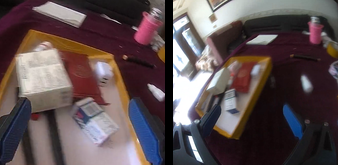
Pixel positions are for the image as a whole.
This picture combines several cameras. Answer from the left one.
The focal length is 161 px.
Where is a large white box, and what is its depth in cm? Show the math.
Position in the image: (42, 79)
Endpoints: (18, 84), (68, 75)
Size in the image = √((68 − 18)² + (84 − 75)²) = 51 px
Actual size ≈ 7.5 cm
Distance from the camera = focal length × actual size / size in the image = 161 × 7.5 / 51 = 23.7 cm
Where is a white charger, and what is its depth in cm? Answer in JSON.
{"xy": [104, 71], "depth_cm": 34.5}
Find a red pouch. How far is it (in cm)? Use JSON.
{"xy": [81, 74], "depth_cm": 32.8}
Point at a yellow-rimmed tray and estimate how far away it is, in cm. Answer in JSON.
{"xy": [123, 88], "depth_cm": 32.0}
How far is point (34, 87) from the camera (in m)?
0.213
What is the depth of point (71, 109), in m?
0.274
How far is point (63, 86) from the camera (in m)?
0.218
